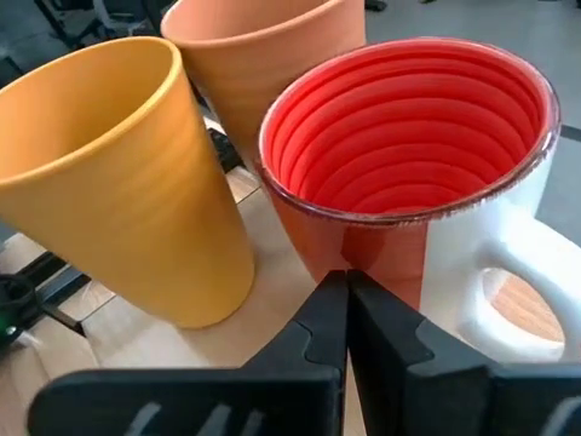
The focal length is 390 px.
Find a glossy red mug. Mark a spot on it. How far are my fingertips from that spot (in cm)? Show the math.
Where the fingertips would meet: pixel (350, 286), depth: about 10.9 cm
Glossy red mug: pixel (408, 137), depth: about 15.8 cm
Forward = object depth - fingertip depth = 15.8 - 10.9 = 4.9 cm
Right of the fingertips: about 2.8 cm
Down from the fingertips: about -5.1 cm
Distance = sqrt(forward^2 + right^2 + down^2) = sqrt(4.9^2 + 2.8^2 + (-5.1)^2) = 7.6 cm
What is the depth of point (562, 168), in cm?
149.4
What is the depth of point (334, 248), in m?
0.109
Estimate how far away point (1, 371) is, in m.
0.408
